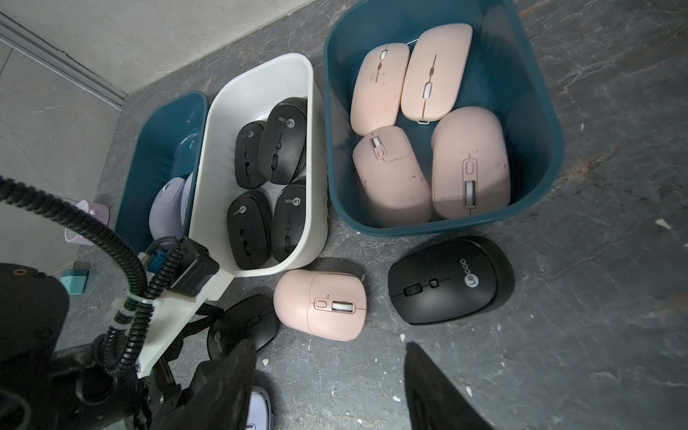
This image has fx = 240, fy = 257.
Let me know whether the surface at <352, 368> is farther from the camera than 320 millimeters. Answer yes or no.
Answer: no
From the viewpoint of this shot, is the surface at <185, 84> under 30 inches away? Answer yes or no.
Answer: yes
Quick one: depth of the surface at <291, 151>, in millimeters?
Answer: Estimated at 273 millimeters.
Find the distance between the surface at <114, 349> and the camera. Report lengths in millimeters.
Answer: Approximately 170 millimeters.
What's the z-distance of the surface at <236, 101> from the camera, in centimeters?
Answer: Close to 33.9 centimeters.
